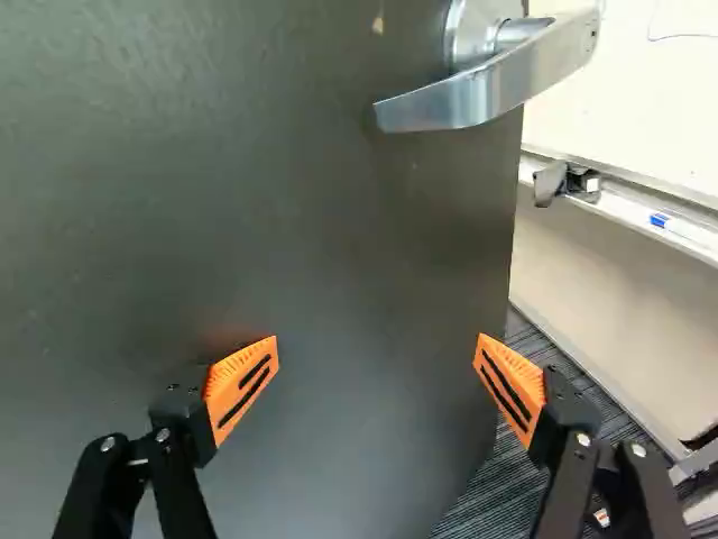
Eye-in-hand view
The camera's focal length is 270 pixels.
How far does the camera sit from the striped floor seen at (505, 483)? About 77.8 centimetres.
Quick sanity check: the rail seen at (638, 213) more than 29 centimetres out from the camera? Yes.
Ranking the surface at (590, 481) and the surface at (613, 32) by distance from the camera, which comes out farther? The surface at (613, 32).
I'm trying to figure out if the surface at (582, 117) or the surface at (643, 58) is closer to the camera. Which? The surface at (643, 58).
How far is the surface at (552, 156) from me, looking through this camera? About 64.9 centimetres.
Give an estimate of the distance between the rail seen at (638, 213) and the striped floor seen at (505, 483). About 78.4 centimetres.
